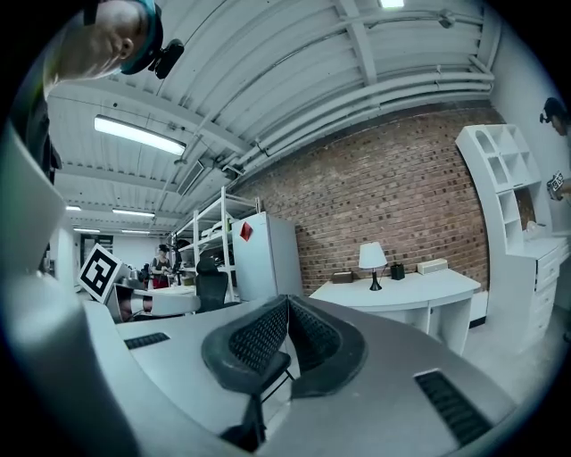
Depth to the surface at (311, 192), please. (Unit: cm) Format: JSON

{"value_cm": 163}

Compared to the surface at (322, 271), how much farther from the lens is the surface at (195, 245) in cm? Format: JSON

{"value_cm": 43}

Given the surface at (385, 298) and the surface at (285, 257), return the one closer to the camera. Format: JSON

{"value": "surface at (385, 298)"}

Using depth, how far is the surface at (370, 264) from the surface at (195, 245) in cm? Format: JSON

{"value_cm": 233}

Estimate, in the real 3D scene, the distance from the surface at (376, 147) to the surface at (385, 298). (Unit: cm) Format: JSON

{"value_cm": 151}

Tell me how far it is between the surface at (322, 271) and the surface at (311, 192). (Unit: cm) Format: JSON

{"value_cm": 97}

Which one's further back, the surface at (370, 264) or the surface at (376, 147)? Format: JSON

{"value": "surface at (376, 147)"}

